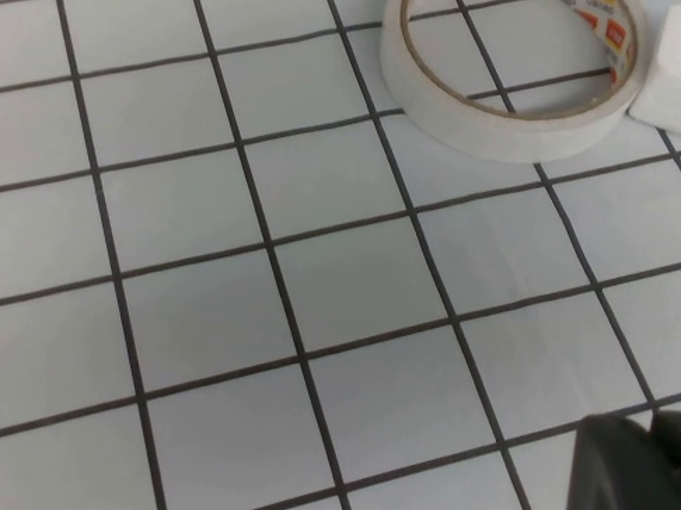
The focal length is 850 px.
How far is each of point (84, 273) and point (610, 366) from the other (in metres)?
0.18

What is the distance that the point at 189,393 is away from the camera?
0.27m

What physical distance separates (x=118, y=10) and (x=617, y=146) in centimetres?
20.7

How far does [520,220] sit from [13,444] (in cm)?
18.8

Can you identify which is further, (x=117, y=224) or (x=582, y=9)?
(x=582, y=9)

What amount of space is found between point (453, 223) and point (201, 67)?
0.12 meters

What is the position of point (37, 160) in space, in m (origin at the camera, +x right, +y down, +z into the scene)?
(-0.109, -0.034, 0.307)

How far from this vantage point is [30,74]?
0.33 metres

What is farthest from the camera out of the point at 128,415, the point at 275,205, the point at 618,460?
the point at 275,205

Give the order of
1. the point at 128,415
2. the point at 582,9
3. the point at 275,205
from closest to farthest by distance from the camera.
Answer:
1. the point at 128,415
2. the point at 275,205
3. the point at 582,9

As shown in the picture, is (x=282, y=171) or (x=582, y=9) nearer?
(x=282, y=171)

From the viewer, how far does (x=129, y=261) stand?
29.0 cm

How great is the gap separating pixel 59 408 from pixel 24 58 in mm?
147

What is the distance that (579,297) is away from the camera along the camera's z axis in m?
0.30

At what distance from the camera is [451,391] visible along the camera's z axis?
27.7 centimetres

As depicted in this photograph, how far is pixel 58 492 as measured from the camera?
0.25m

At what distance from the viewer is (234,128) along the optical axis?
32.4 centimetres

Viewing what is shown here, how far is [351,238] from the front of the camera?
30.3 cm

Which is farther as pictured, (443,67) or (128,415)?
(443,67)

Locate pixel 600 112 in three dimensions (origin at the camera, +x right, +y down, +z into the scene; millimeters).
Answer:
(97, -53, 323)

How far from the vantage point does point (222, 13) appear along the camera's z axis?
1.158 feet

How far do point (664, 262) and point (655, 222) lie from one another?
17mm

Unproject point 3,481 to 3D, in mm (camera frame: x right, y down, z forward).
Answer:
(-98, 66, 248)
